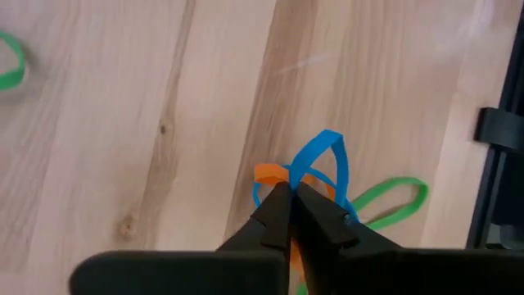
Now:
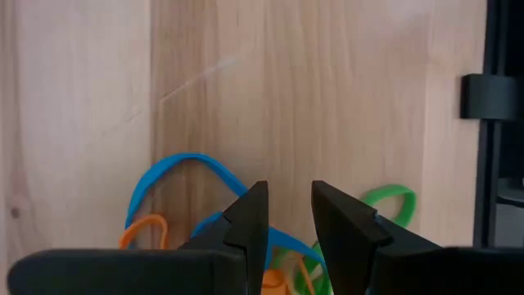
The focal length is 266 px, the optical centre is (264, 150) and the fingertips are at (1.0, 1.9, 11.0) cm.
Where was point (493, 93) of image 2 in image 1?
[503, 125]
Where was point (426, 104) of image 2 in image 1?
[449, 123]
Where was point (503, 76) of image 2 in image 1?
[514, 114]
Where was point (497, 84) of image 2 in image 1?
[509, 120]
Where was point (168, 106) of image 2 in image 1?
[270, 81]
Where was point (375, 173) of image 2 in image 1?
[400, 165]
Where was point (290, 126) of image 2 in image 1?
[347, 114]
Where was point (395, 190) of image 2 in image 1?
[412, 181]
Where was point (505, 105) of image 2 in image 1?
[513, 138]
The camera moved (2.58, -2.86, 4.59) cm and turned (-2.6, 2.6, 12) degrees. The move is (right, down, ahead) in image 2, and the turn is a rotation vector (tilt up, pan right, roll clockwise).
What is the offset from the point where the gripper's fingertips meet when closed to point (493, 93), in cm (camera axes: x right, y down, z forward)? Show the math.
In image 1: (503, 125)
Lens distortion: small
Corrected for the turn = (503, 125) rotated by (2.6, -2.6, -12) degrees = (473, 67)
Disparity in y = 67 - 93 = -26 px
Pixels from centre = 67 - 150 = -83 px
Depth = (focal length × move down - pixels from centre × move ahead) / disparity = (266 × (-2.86) - (-83) × 4.59) / (-26) = (-760.76 - (-380.97)) / (-26) = -379.79 / (-26) = 14.6 cm
Right of the camera = (x - centre x) × depth / focal length = (493 - 264) × 14.6 / 266 = 12.6 cm
Down from the camera = (y - centre y) × depth / focal length = (93 - 150) × 14.6 / 266 = -3.1 cm
From the fingertips = (right, down, depth) - fingertips = (12.6, -3.1, 14.6) - (1.0, 1.9, 11.0) = (11.6, -5.0, 3.6) cm
Would the fingertips close on that exact spot? no
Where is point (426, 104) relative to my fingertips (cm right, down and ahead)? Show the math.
In image 1: (449, 123)
Lens distortion: small
Corrected for the turn = (449, 123) rotated by (2.6, -2.6, -12) degrees = (423, 76)
Disparity in y = 76 - 104 = -28 px
Pixels from centre = 76 - 150 = -74 px
Depth = (focal length × move down - pixels from centre × move ahead) / disparity = (266 × (-2.86) - (-74) × 4.59) / (-28) = (-760.76 - (-339.66)) / (-28) = -421.1 / (-28) = 15.0 cm
Right of the camera ≈ 9.3 cm
Down from the camera ≈ -2.6 cm
From the fingertips = (right, down, depth) - fingertips = (9.3, -2.6, 15.0) - (1.0, 1.9, 11.0) = (8.3, -4.5, 4.0) cm
Would the fingertips close on that exact spot? no
